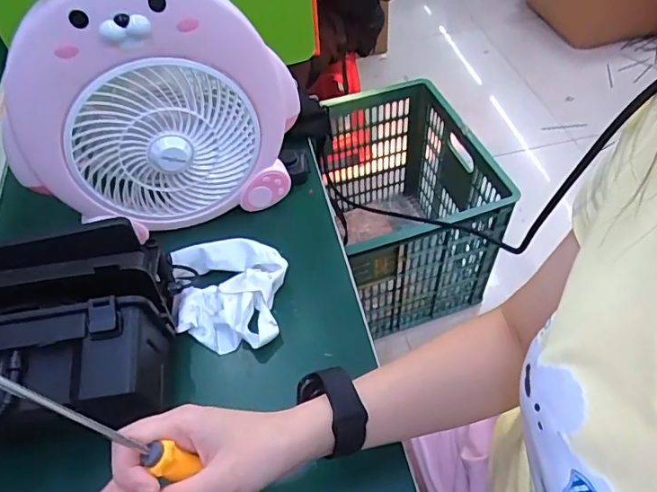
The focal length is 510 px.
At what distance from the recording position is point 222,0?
17.79 inches

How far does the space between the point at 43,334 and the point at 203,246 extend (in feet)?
0.584

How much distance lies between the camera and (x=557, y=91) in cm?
171.1

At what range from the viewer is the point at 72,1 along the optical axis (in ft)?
1.339

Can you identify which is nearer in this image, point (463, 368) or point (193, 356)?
point (463, 368)

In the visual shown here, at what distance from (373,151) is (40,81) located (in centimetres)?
98.8

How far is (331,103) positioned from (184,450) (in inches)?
38.44

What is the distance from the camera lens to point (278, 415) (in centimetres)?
36.1

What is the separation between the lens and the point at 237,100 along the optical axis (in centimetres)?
47.9

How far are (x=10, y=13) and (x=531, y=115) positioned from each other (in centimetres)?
148.3

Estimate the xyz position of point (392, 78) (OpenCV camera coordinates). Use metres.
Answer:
(0.222, -0.582, 1.772)

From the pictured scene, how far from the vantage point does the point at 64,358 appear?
1.312 feet

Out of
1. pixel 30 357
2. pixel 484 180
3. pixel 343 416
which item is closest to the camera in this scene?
pixel 343 416

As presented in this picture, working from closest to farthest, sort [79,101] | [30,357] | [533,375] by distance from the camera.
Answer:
1. [533,375]
2. [30,357]
3. [79,101]

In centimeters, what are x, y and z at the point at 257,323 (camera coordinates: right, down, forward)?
(-7.1, 7.8, 51.5)

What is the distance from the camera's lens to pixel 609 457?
230 mm

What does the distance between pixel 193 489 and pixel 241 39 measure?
0.371 m

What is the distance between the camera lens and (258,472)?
331mm

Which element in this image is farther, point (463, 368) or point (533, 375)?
point (463, 368)

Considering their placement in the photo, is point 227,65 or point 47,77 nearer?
point 47,77

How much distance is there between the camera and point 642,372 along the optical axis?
22.1 cm

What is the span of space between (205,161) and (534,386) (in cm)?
38.8

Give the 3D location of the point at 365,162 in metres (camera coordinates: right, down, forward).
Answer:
(0.100, -0.227, 1.378)
